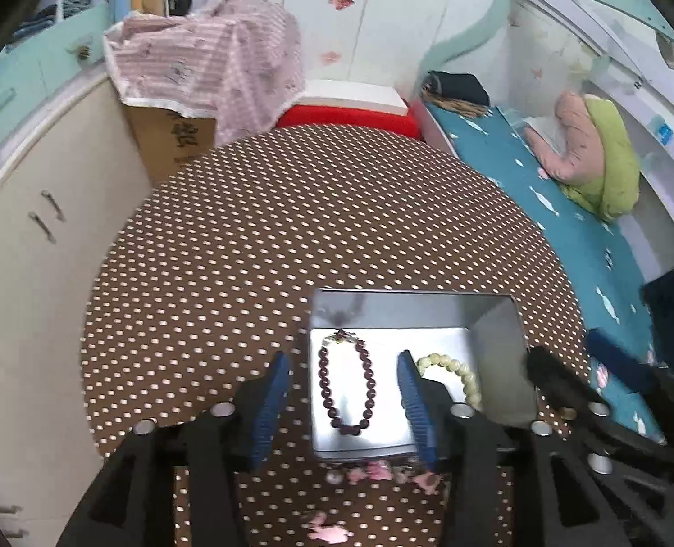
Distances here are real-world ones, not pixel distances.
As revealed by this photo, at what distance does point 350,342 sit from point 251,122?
0.812 m

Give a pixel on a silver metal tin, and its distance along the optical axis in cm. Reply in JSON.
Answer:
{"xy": [416, 309], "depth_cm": 18.7}

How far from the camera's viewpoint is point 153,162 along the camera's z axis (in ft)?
2.866

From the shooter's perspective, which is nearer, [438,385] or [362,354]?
[438,385]

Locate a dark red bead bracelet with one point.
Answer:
(345, 386)

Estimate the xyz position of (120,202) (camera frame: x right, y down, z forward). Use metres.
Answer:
(-0.784, -0.267, 0.759)

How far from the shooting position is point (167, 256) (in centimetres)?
23.5

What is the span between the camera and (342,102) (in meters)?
1.159

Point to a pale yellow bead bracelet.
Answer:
[456,376]

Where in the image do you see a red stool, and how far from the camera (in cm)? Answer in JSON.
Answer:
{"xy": [347, 117], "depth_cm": 116.5}

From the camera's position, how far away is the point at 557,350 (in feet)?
0.754

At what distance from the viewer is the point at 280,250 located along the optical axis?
25.4 cm

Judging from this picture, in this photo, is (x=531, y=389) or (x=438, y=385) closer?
(x=438, y=385)

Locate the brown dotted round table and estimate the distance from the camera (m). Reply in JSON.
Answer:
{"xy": [298, 219], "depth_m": 0.275}

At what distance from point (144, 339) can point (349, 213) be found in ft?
0.764

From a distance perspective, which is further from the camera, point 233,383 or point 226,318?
point 226,318

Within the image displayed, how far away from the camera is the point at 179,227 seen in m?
0.256

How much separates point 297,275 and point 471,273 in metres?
0.177

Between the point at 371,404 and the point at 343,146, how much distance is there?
0.318 metres

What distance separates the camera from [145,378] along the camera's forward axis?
17.4cm

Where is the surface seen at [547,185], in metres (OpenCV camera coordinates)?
(0.979, -0.433, 0.988)

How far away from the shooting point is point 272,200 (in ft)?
0.937
